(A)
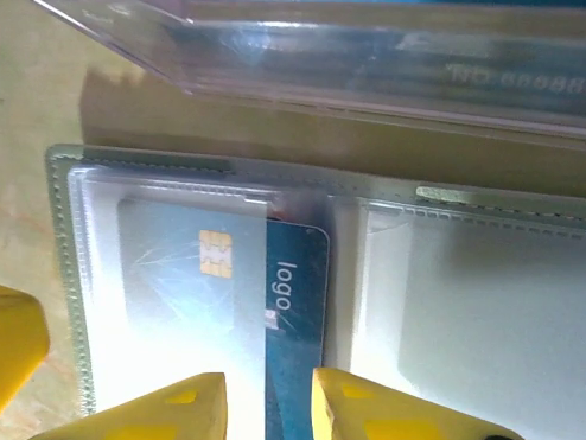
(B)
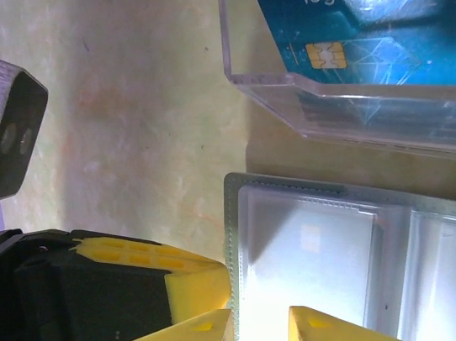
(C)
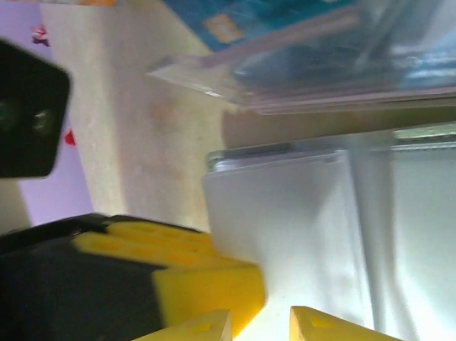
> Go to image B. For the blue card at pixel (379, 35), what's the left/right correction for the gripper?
0.03 m to the right
